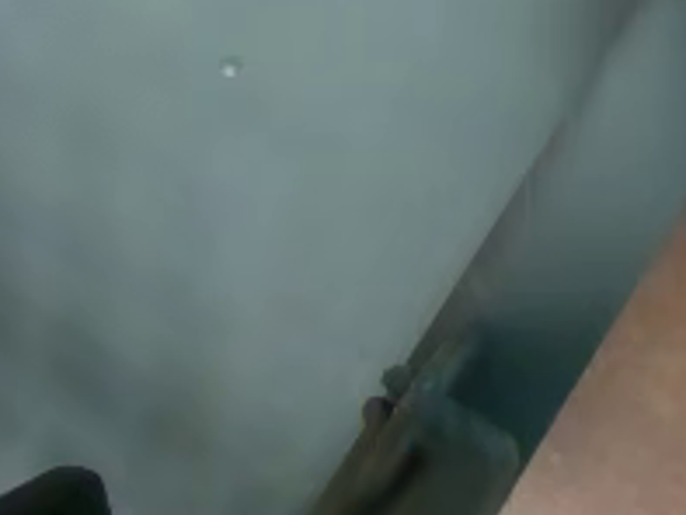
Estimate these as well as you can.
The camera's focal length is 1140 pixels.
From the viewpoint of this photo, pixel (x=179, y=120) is 402 millimeters away.
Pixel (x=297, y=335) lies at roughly 386 millimeters from the camera.
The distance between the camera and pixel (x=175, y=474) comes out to 387 millimeters.
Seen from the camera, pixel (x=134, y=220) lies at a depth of 400 millimeters.
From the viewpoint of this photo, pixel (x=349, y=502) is 128 millimeters away.
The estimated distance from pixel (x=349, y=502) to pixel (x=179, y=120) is 289 millimeters.
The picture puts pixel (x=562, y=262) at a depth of 126 millimeters.
